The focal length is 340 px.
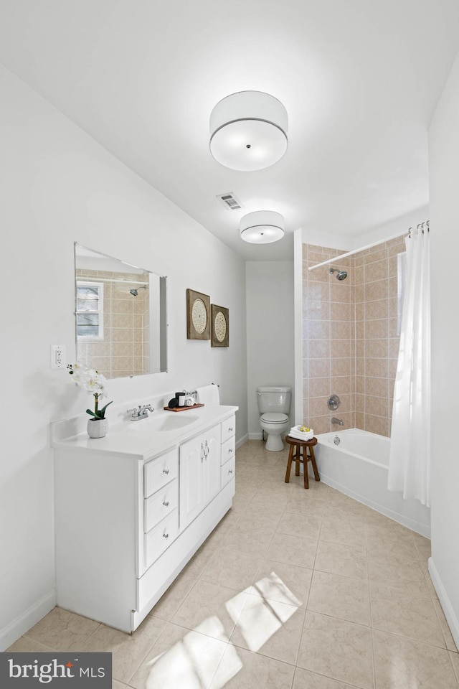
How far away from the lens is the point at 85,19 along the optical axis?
1.23 m

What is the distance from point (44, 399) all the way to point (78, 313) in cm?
48

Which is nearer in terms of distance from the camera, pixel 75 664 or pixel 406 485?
pixel 75 664

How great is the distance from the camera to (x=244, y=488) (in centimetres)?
306

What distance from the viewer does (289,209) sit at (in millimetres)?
2975

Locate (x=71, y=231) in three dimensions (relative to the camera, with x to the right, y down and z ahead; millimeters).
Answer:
(-834, -596, 1771)

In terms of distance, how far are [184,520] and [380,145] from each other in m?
2.47

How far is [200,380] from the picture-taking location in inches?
126

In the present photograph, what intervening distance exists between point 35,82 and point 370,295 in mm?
3241

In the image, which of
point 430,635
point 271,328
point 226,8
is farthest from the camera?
point 271,328

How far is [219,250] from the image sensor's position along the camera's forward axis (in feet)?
12.2

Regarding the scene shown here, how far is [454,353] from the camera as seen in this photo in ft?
4.84

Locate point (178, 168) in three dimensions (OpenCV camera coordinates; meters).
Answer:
(-0.34, -1.17, 2.24)

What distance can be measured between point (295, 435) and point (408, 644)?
1.80 metres

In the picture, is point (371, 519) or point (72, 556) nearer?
point (72, 556)

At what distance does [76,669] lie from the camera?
131cm

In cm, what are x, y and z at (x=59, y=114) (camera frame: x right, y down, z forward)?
(-86, -116, 169)

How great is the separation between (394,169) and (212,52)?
1.51 meters

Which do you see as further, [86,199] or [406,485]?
[406,485]

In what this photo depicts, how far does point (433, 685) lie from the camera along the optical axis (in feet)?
4.11

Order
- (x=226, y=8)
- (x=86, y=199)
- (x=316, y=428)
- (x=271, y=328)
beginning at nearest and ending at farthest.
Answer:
(x=226, y=8) < (x=86, y=199) < (x=316, y=428) < (x=271, y=328)

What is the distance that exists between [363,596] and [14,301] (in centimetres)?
221

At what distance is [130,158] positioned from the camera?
2.11 metres
